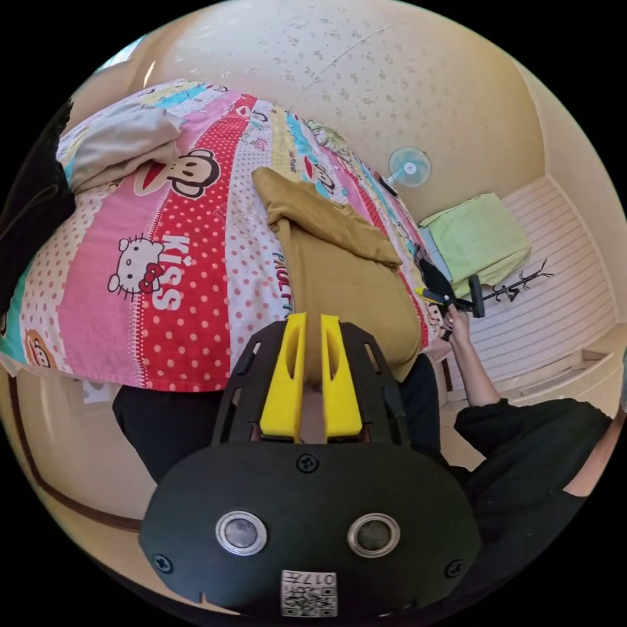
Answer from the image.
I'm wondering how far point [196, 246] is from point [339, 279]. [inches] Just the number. 10.3
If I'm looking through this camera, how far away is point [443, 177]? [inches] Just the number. 52.6
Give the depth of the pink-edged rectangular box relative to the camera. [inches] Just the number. no pink-edged rectangular box in this image
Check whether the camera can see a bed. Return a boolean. true
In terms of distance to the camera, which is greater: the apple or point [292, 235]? apple not visible
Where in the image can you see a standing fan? [409, 166]
